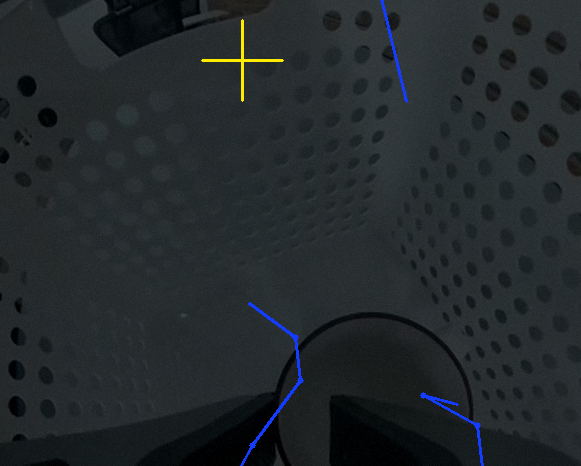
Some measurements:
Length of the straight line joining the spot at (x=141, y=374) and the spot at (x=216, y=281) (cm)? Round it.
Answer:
9cm
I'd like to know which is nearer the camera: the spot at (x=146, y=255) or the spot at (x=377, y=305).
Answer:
the spot at (x=146, y=255)
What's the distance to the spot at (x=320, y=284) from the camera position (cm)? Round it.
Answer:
18cm
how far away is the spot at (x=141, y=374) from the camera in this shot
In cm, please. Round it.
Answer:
14cm
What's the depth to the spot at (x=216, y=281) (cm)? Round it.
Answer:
18cm
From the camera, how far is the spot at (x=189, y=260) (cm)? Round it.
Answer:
15cm
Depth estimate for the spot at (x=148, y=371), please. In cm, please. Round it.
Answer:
15cm
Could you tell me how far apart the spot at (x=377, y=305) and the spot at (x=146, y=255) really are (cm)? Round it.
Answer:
17cm
